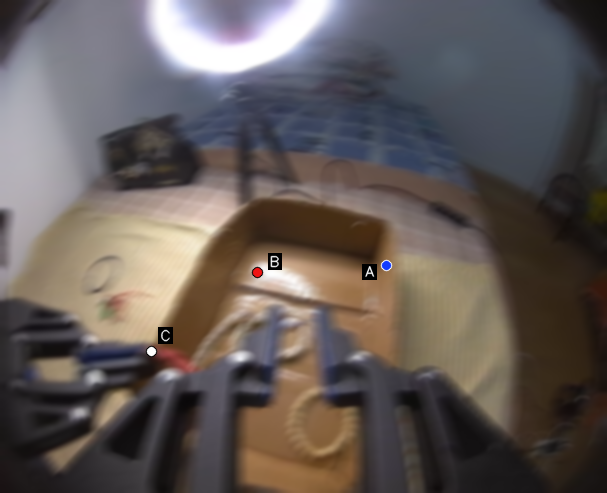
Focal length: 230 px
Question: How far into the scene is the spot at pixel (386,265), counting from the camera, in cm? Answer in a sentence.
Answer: The camera is 22.4 cm from the spot at pixel (386,265).

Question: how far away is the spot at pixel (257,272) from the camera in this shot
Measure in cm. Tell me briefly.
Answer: Maybe 26.8 cm.

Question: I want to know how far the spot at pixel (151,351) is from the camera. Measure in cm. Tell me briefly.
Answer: 12.2 cm.

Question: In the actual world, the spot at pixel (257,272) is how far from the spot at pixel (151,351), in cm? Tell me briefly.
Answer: ~16.0 cm

